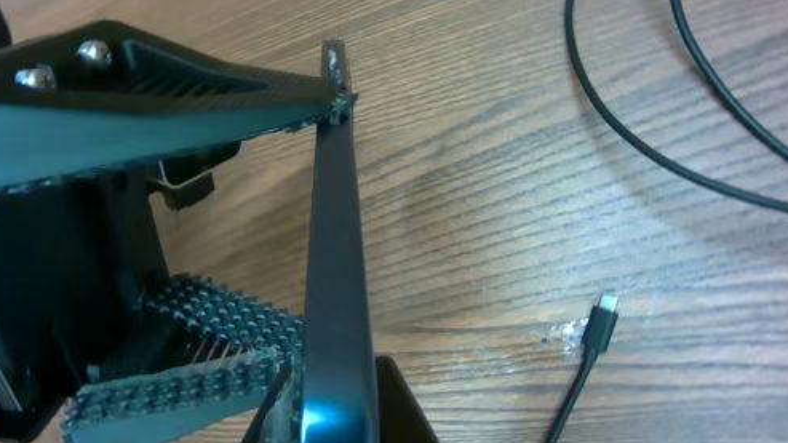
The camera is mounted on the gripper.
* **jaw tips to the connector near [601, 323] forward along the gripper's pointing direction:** 133 mm.
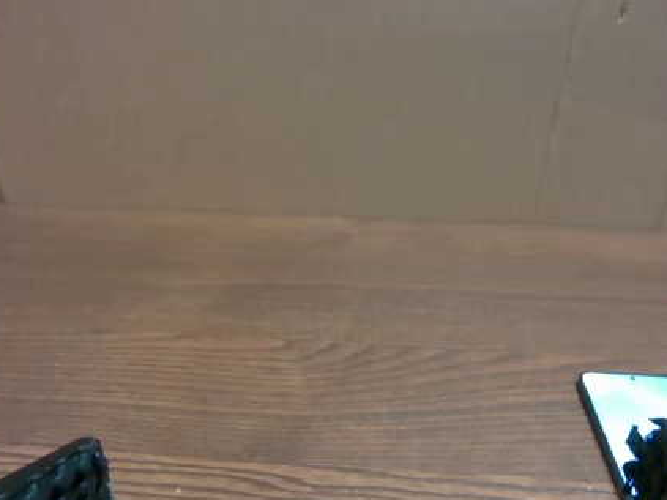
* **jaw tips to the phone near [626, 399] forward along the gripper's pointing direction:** 202 mm.
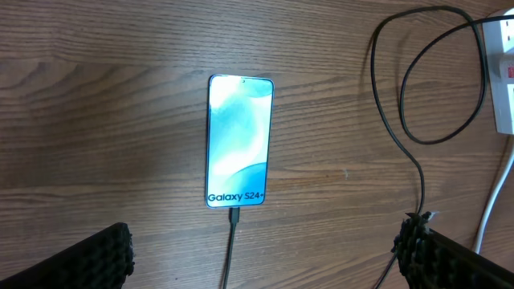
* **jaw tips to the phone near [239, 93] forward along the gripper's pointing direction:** 222 mm.
